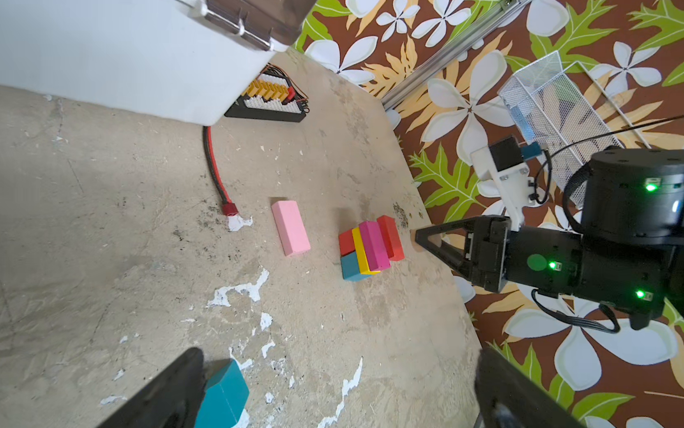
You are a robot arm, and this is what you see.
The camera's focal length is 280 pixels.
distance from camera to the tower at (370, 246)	35.8 centimeters
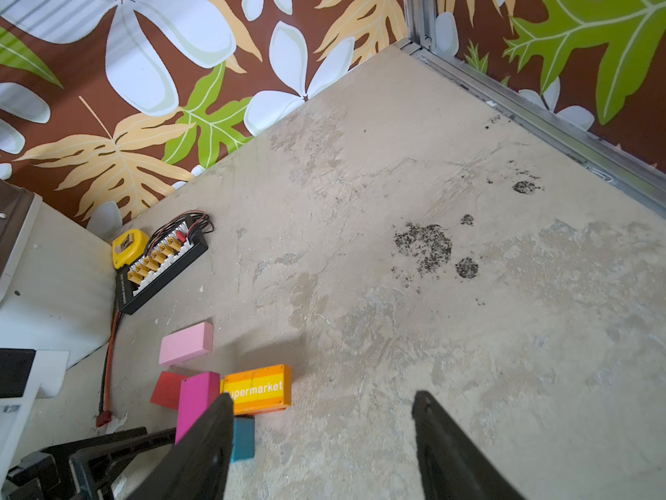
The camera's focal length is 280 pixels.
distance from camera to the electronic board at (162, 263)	38.1 centimeters
